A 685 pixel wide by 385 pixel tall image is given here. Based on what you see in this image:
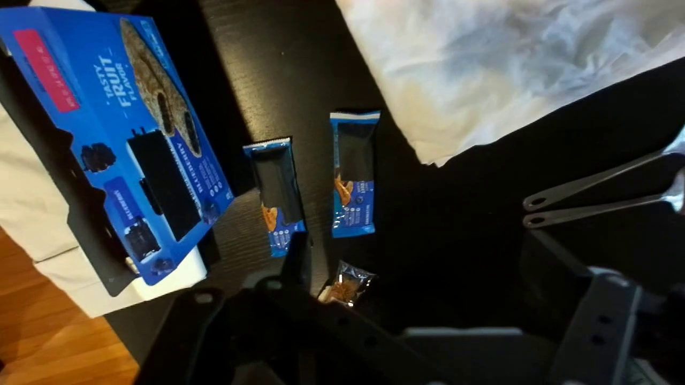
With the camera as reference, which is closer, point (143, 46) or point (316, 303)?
point (316, 303)

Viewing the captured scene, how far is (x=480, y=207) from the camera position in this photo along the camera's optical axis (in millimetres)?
453

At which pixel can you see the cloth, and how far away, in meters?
[485,78], 0.373 meters

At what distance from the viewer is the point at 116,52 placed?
30.8 centimetres

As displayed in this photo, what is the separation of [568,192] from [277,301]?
1.425 ft

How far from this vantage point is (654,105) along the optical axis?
0.407 meters

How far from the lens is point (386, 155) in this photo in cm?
43.1

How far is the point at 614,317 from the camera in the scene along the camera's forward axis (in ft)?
0.297

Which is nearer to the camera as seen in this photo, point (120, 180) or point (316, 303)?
point (316, 303)

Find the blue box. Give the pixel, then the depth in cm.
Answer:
(123,133), 29.3 cm

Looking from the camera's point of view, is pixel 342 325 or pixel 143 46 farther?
pixel 143 46

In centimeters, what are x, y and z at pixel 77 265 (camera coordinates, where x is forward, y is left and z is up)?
(45.4, 30.9, -8.2)

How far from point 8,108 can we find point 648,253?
635 millimetres

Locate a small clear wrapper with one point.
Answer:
(348, 283)

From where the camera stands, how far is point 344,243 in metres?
0.472

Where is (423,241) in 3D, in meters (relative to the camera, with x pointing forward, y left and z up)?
(0.470, -0.093, -0.056)

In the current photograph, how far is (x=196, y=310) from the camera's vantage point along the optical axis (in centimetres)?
10.1

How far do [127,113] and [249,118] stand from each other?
13.4 cm

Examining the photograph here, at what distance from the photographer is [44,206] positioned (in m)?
0.432

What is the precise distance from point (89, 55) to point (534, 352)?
323 millimetres
